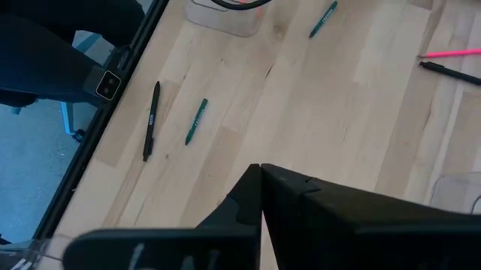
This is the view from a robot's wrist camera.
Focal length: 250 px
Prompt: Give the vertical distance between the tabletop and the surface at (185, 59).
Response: about 0.0 inches

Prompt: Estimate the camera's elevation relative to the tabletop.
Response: about 16.8 inches

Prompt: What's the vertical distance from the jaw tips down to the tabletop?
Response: about 12.5 inches

